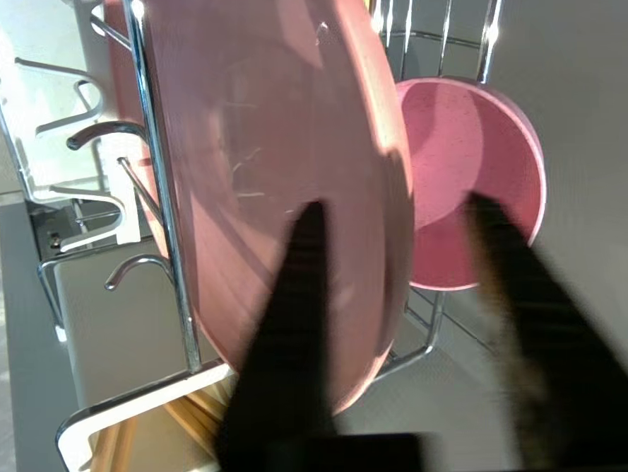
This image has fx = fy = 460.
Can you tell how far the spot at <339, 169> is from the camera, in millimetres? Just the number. 148
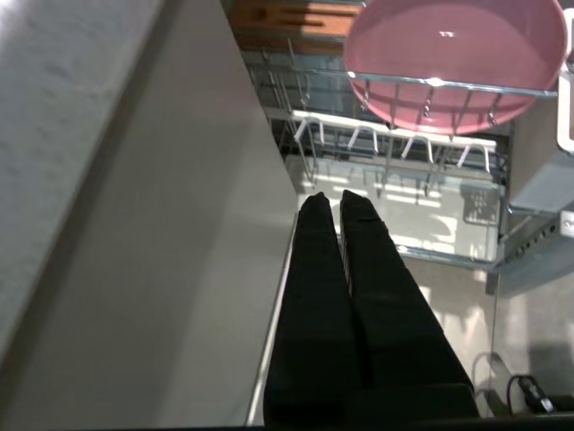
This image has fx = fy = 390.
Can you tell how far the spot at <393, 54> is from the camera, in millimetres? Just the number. 453
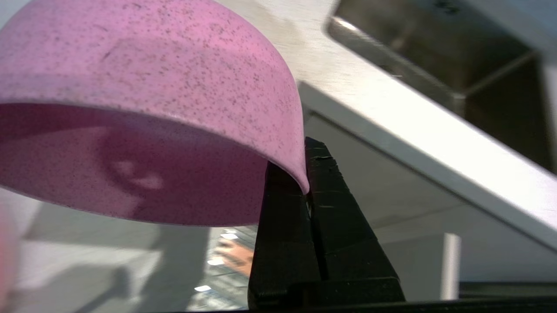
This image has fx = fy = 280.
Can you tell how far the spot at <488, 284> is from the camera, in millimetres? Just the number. 716
